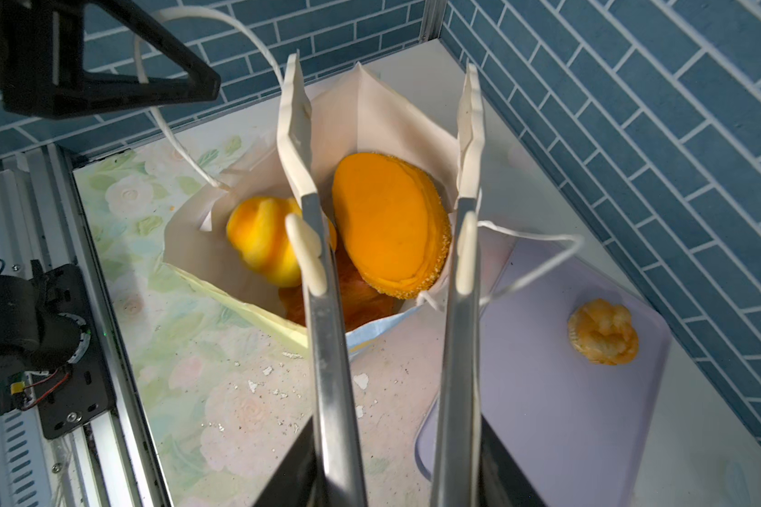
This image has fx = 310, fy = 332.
**Locate the large orange oval loaf and estimate the distance from the camera (mm).**
(391, 220), 249 millimetres

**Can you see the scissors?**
nope

**The gripper tips — how far from the lavender tray at (561, 414)? Roughly is fine. Reply in plain English.**
I'd put it at 448 millimetres.

**Does the paper bag at (372, 107) lie on the left-hand or right-hand side of the gripper? Reply in plain English.**
Going by the photo, left.

